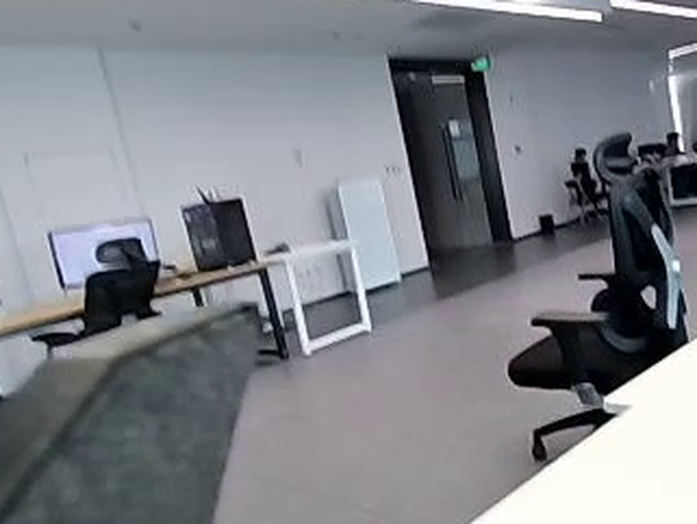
In this image, the depth of the spot at pixel (233, 372) is roughly 0.09 m.
Measured in 3D, the distance from the spot at pixel (61, 412) to the spot at pixel (682, 433) is 0.66 m.
The spot at pixel (157, 368) has a depth from the camera of 0.07 m.
The depth of the spot at pixel (146, 496) is 0.07 m.
The picture puts the spot at pixel (209, 346) at a depth of 0.08 m.
Measured from the camera, the spot at pixel (615, 425) is 0.65 m away.
Comparing how far the spot at pixel (61, 412) and the spot at pixel (682, 433) are from the camera, the nearer is the spot at pixel (61, 412).
